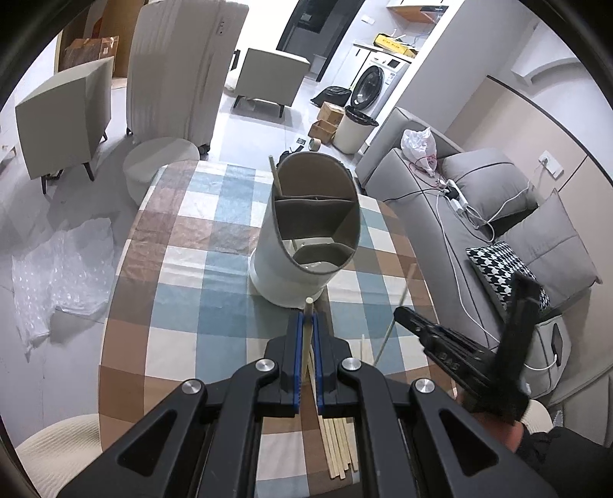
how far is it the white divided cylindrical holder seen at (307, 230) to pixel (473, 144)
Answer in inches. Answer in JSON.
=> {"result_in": 66.6}
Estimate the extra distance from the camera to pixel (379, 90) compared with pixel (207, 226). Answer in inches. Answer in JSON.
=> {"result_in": 41.0}
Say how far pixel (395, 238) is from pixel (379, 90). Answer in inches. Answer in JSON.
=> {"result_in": 61.4}
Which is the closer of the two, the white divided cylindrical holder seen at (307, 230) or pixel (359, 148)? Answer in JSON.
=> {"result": "white divided cylindrical holder seen at (307, 230)"}
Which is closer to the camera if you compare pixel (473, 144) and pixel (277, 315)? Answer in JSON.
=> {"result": "pixel (277, 315)"}
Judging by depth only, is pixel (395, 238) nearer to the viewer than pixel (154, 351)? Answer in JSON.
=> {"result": false}
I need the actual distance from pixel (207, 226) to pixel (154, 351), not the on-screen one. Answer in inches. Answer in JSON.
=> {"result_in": 8.3}
